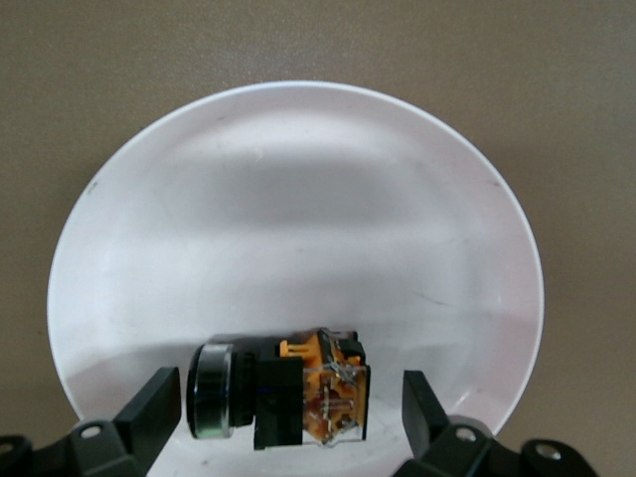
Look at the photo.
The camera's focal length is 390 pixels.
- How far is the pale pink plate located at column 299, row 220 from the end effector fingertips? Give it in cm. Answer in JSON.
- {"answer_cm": 6.9}
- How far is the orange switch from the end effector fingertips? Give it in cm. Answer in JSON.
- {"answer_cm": 2.4}
